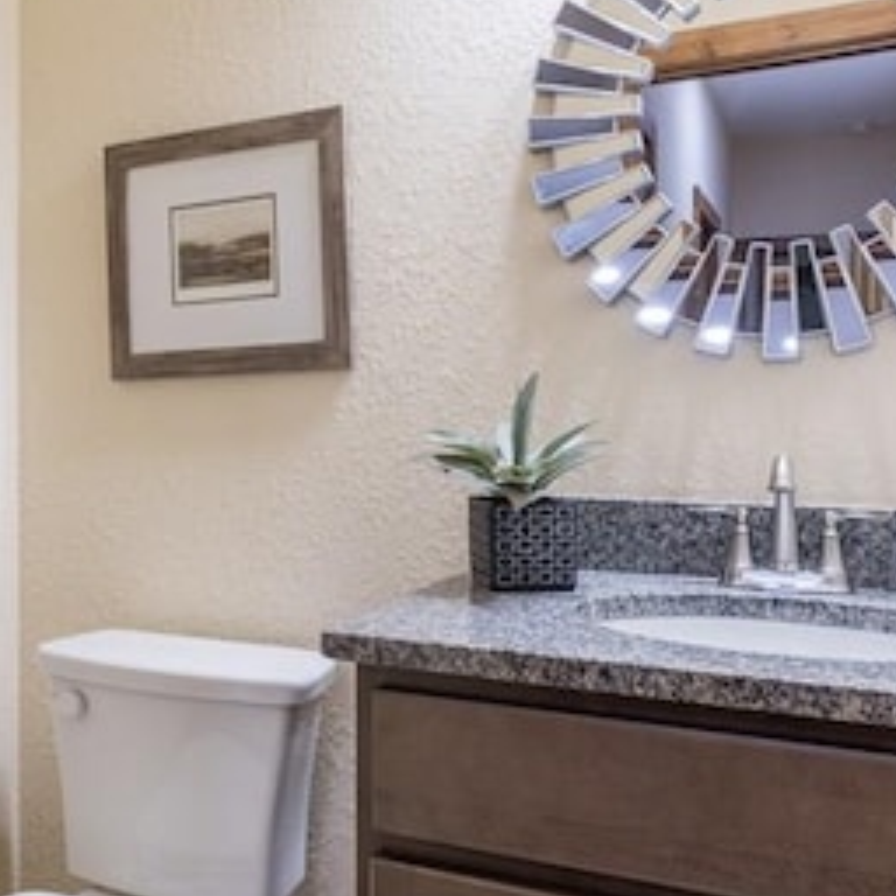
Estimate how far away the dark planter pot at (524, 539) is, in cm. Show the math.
Edges: (468, 544), (579, 544)
True size ≈ 13.8 cm
Size in pixels = 579 − 468 = 111 px
Focal length ≈ 1010 px
Depth = focal length × true size / size in pixels = 1010 × 13.8 / 111 = 125.6 cm
